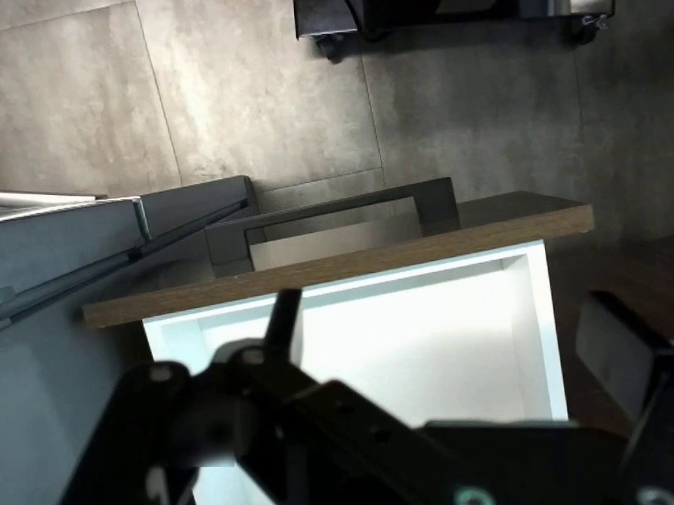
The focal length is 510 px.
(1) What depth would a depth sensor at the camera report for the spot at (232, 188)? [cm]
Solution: About 99.4 cm from the camera.
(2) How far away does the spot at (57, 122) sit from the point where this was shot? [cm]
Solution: About 117.0 cm.
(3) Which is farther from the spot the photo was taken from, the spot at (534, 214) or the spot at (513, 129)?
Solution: The spot at (513, 129) is further away.
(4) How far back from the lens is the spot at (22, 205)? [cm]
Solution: 58.8 cm from the camera.
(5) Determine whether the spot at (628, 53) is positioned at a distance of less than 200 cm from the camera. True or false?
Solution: true
